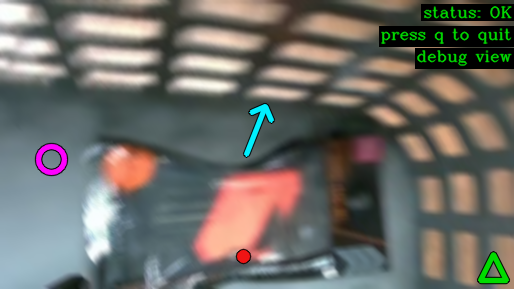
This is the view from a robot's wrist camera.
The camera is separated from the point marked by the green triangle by 211 mm.
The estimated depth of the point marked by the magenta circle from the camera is 211 mm.
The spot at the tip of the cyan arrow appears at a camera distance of 232 mm.
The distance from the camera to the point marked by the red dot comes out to 220 mm.
